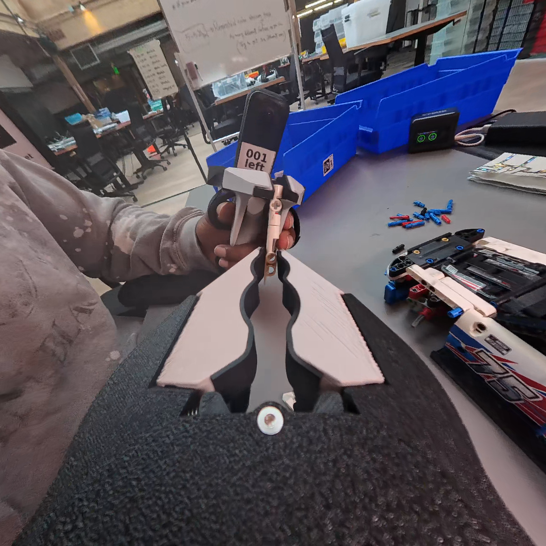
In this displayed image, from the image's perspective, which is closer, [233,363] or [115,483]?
[115,483]

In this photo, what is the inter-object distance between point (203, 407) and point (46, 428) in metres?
0.21

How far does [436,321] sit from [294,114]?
0.59 metres

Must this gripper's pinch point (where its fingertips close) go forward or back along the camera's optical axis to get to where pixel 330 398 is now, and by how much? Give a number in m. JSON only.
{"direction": "back", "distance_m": 0.094}

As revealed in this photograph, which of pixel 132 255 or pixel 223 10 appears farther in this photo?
pixel 223 10

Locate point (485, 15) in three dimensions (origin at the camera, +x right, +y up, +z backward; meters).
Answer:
(3.252, 3.944, -3.505)

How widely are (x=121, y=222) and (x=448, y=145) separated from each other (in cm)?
59.3

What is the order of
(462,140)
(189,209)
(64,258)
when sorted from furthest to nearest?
(462,140) → (189,209) → (64,258)

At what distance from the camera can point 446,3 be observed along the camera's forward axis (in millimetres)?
3901

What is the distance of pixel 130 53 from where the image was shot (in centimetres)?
172.2

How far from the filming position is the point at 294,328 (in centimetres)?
8.0

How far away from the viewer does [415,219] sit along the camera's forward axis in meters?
0.32

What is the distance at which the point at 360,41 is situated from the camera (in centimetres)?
327.4

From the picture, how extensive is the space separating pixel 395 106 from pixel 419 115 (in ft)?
0.16

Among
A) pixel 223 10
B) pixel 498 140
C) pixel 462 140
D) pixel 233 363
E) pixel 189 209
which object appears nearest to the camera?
pixel 233 363

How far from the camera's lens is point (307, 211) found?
1.350 ft

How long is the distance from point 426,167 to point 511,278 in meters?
0.33

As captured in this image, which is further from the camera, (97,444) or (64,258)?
(64,258)

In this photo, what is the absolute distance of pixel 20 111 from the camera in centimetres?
353.8

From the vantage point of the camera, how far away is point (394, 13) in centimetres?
352.8

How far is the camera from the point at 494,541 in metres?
0.04

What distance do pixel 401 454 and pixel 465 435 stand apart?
0.77 inches

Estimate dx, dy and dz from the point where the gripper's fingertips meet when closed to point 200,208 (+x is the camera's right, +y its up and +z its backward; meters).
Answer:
(-0.177, 0.145, -0.410)

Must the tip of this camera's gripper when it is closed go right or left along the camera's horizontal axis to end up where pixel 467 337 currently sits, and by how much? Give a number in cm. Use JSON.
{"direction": "right", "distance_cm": 13.4}

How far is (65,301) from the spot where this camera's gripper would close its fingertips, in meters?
0.22

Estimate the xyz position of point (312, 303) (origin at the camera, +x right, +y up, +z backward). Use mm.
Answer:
(16, -12, -91)

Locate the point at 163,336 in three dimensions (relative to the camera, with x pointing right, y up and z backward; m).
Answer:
(-0.037, -0.021, -0.077)
